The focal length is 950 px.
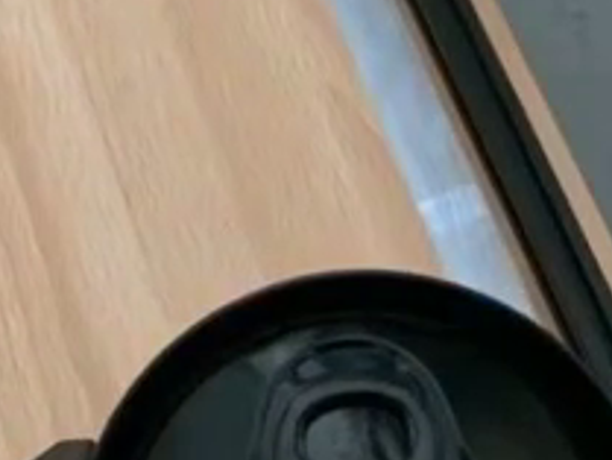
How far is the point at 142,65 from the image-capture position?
0.275m

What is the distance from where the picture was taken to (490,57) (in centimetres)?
41.8

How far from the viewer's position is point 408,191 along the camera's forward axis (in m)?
0.261

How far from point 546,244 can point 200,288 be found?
0.189m

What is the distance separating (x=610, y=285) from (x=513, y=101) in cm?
8.7

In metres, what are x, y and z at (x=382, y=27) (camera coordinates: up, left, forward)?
(0.090, -0.034, 0.445)

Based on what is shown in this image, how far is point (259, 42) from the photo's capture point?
27.7 cm

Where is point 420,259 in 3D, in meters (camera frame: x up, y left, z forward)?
(-0.008, -0.030, 0.254)

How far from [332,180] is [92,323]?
7.5 centimetres

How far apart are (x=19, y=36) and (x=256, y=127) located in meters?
0.076

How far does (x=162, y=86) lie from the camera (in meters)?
0.273

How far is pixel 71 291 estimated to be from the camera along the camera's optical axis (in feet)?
0.831

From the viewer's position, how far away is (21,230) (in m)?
0.260

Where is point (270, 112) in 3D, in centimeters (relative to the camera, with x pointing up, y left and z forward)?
(3.2, 1.0, 26.9)

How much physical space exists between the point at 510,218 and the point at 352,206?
0.162 metres

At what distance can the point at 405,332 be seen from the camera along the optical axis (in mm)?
98

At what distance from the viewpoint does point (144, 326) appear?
25.0 centimetres
